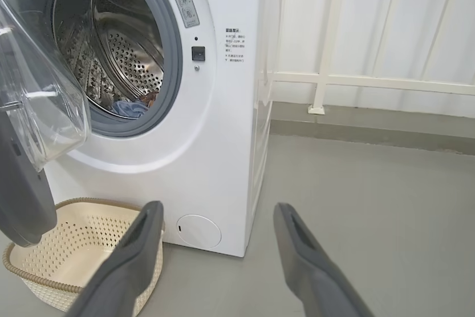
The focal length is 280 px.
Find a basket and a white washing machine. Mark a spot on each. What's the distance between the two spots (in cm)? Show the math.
Basket: pixel (56, 265), depth ≈ 62.5 cm
White washing machine: pixel (89, 66), depth ≈ 71.0 cm
Difference in the image plane ≈ 48.0 cm
Depth difference = 71.0 − 62.5 = 8.5 cm
Distance = √(difference in the image plane² + depth difference²) = √(48.0² + 8.5²) = 48.7 cm
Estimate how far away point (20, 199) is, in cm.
27.4
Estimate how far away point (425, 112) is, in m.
1.16
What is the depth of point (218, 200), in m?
0.55
